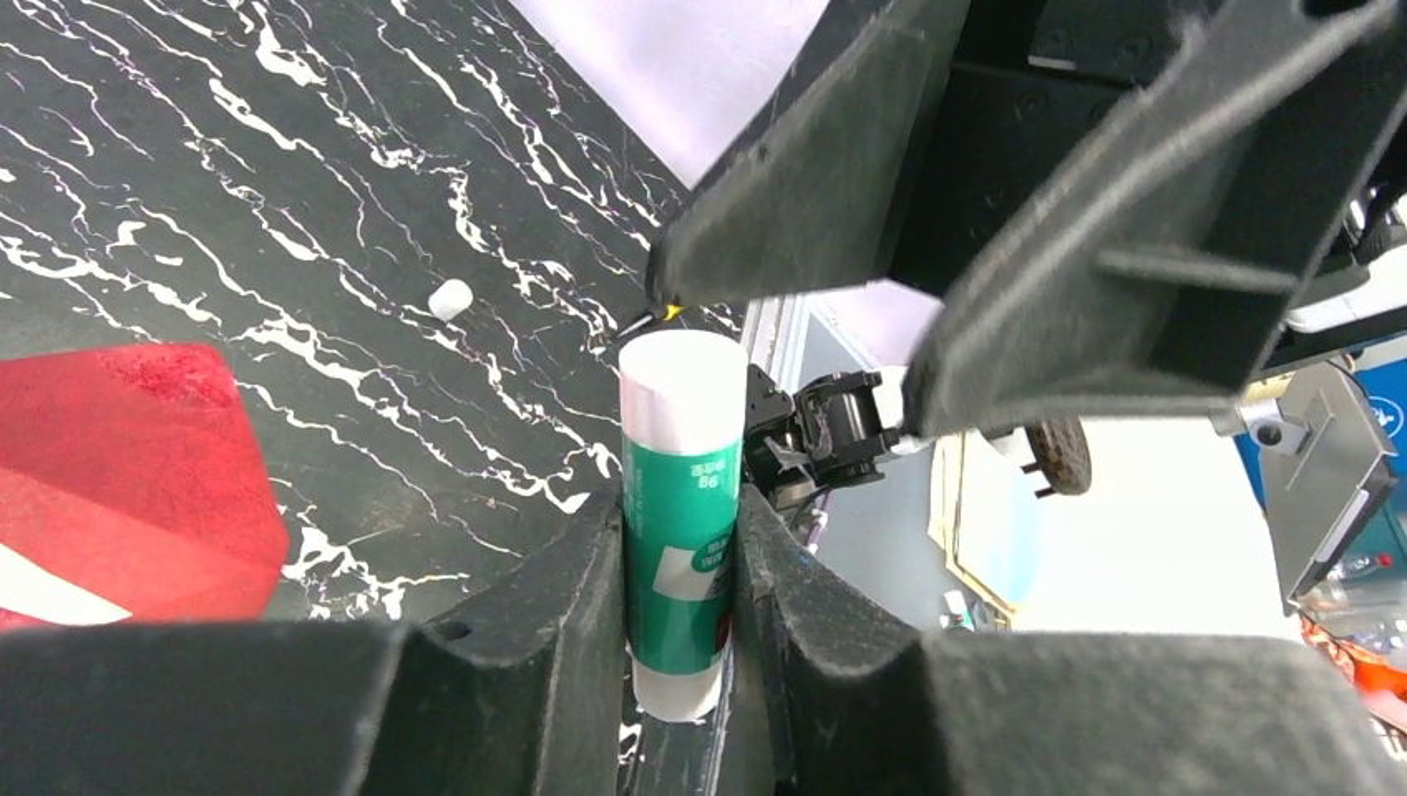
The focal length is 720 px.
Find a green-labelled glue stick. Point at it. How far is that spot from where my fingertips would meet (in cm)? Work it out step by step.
Where the fingertips would meet: at (679, 490), depth ~ 14.9 cm
Green-labelled glue stick: at (681, 364), depth ~ 10.5 cm
Forward = object depth - fingertip depth = 10.5 - 14.9 = -4.4 cm
Right of the fingertips ~ 0.1 cm
Down from the fingertips ~ -2.4 cm
Total distance = sqrt(forward**2 + right**2 + down**2) = sqrt((-4.4)**2 + 0.1**2 + (-2.4)**2) = 5.0 cm
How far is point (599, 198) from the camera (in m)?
0.626
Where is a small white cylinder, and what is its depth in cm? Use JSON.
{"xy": [452, 299], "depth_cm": 46.1}
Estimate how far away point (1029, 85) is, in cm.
14.5
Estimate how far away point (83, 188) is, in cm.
34.3
